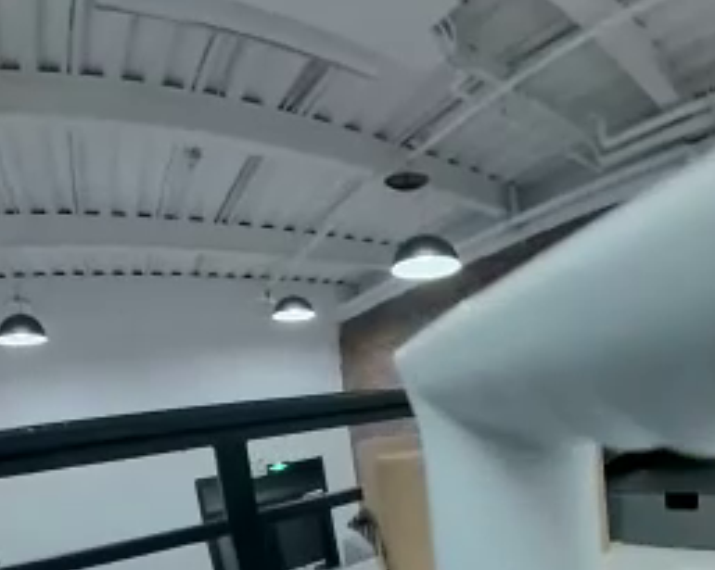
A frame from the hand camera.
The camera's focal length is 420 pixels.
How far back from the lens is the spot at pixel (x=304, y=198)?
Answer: It's 450.7 cm away.
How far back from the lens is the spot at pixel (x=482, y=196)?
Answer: It's 401.4 cm away.
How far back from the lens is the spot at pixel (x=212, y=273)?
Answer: It's 644.2 cm away.
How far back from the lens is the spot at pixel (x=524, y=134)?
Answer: It's 339.7 cm away.
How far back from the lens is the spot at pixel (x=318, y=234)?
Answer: It's 486.2 cm away.
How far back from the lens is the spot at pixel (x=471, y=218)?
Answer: It's 486.7 cm away.
